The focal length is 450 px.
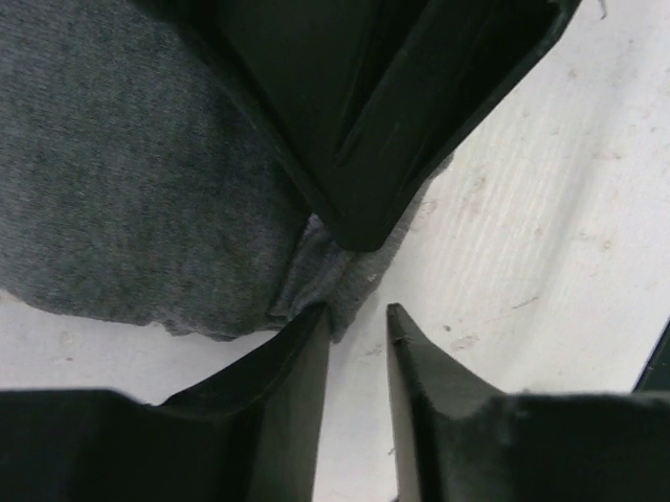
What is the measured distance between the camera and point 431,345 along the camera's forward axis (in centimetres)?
10.1

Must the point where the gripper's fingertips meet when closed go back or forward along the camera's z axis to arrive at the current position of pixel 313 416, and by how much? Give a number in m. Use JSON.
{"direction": "back", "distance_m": 0.027}

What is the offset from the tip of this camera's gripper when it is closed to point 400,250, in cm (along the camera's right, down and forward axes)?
(1.6, -1.9, 0.7)

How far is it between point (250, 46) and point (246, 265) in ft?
0.248

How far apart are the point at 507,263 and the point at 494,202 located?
26mm

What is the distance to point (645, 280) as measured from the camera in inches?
7.45

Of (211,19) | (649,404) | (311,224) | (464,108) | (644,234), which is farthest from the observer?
(644,234)

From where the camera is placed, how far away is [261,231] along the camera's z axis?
136 mm

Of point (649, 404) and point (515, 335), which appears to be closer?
point (649, 404)

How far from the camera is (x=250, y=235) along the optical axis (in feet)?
0.445

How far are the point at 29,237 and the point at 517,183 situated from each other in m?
0.150

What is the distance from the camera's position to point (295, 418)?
0.317ft

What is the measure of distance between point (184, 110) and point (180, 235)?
34mm

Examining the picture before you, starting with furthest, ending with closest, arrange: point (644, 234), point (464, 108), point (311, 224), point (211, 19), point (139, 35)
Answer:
point (644, 234) > point (311, 224) > point (139, 35) > point (464, 108) > point (211, 19)

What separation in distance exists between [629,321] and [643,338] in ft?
0.051

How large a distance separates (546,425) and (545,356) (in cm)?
18.0

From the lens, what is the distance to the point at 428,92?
0.087m

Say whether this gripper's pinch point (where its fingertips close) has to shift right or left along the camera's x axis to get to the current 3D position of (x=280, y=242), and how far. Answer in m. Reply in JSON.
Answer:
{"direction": "left", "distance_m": 0.023}

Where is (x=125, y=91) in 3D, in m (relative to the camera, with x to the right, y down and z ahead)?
(-0.052, -0.040, 0.117)

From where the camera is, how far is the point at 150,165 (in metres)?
0.124

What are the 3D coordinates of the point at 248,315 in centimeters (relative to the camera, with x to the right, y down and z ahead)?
(-2.7, 2.0, 14.4)

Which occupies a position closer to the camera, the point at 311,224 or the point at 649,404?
the point at 649,404

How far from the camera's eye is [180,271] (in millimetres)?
135

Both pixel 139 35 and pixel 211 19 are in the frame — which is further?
pixel 139 35

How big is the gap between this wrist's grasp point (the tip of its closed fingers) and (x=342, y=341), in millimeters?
20

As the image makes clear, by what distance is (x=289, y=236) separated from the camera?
5.48 inches

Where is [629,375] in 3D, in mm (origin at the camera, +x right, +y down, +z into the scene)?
(144, 61, 209)
